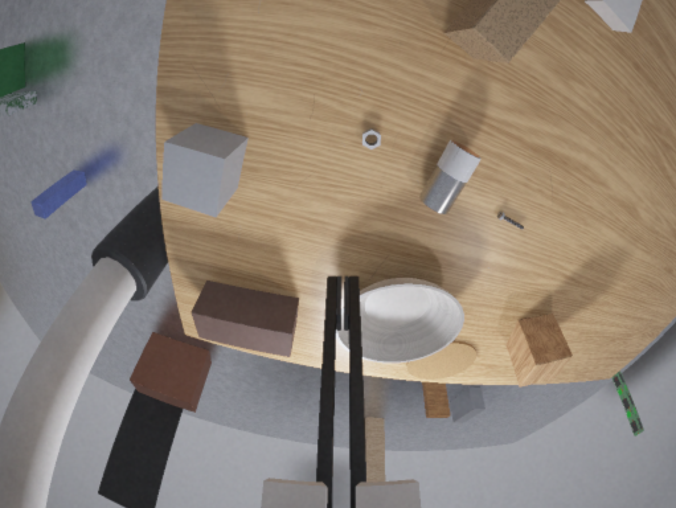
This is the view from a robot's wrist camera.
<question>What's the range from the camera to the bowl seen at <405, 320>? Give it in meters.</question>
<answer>That's 0.318 m.</answer>
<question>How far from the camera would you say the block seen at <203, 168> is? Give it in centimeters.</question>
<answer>About 17.1 cm from the camera.</answer>
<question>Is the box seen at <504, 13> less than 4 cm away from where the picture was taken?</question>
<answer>no</answer>
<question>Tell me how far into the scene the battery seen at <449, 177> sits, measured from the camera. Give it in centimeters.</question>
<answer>18.8 cm.</answer>
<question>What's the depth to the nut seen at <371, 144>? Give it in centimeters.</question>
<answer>Depth: 19.8 cm.</answer>
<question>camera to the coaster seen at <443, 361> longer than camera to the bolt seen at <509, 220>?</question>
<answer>yes</answer>
